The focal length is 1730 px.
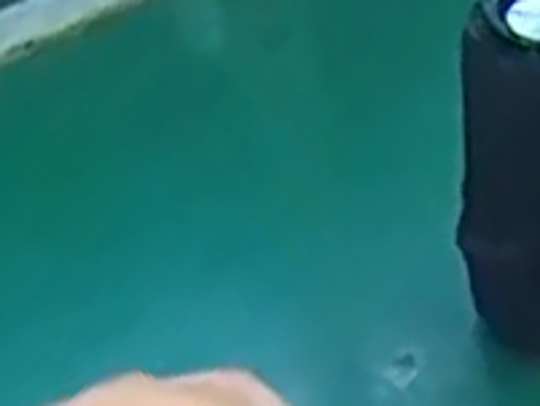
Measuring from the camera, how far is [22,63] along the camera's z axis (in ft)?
3.044

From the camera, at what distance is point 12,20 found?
94.1 centimetres

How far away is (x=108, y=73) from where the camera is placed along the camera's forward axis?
0.961 metres

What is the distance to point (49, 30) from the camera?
939mm

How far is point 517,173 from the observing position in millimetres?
628

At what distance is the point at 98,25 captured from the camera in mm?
957
